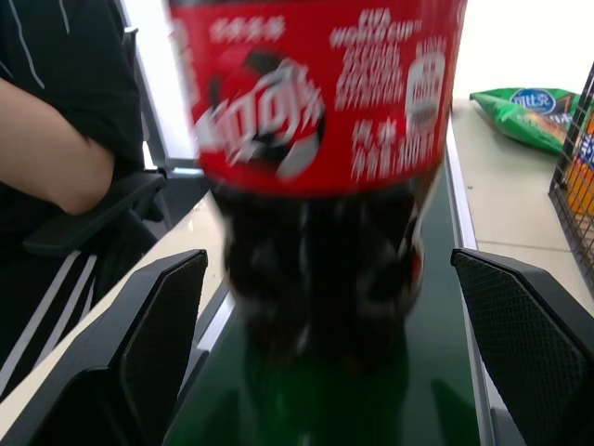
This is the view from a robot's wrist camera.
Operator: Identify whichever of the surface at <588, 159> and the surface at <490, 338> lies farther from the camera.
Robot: surface at <588, 159>
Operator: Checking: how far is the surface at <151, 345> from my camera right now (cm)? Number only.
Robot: 6.7
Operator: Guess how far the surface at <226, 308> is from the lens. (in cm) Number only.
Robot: 15.1
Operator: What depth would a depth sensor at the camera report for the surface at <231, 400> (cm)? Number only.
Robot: 11.5
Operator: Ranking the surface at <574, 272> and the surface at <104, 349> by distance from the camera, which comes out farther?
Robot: surface at <574, 272>
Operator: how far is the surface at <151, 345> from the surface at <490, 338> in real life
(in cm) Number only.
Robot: 7.4
